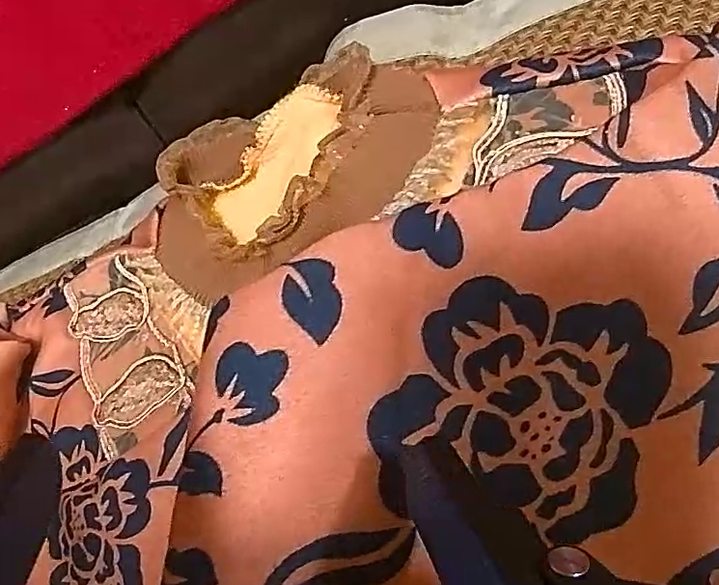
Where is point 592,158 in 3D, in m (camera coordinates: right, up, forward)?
(0.069, 0.037, 0.161)

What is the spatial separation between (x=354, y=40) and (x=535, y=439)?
0.233 metres

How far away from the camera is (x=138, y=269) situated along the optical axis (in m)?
0.272

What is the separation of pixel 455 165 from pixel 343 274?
0.209 ft

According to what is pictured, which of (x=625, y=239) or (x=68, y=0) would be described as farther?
(x=68, y=0)

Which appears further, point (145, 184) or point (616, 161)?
point (145, 184)

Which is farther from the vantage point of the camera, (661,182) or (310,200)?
(310,200)

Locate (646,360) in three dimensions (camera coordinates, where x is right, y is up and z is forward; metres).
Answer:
(0.071, -0.016, 0.133)

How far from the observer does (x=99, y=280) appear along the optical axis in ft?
0.921

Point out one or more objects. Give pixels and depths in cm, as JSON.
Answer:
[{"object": "garment", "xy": [556, 374], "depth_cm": 14.1}]

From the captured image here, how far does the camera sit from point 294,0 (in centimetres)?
29.7

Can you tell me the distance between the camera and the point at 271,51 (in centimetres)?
31.3

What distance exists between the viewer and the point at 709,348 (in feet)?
0.414

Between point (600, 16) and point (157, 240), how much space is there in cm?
23.7

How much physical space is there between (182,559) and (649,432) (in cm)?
11.9

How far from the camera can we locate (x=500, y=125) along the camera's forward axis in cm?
20.1

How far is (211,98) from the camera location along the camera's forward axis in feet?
1.092

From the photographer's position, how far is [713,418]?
118 millimetres
